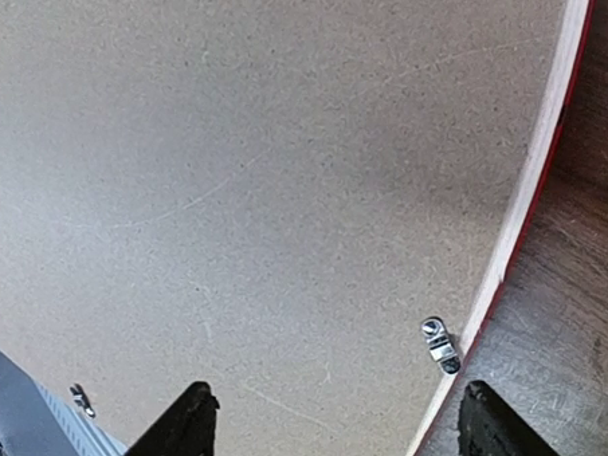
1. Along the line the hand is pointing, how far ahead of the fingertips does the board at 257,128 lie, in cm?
9.3 cm
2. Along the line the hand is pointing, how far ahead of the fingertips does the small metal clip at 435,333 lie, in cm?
5.3 cm
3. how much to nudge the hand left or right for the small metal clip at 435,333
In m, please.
Right 0.036 m
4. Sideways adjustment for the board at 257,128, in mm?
Left 28 mm
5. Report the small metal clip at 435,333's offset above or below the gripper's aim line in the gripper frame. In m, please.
Down 0.029 m
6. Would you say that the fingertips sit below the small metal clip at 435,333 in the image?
Yes
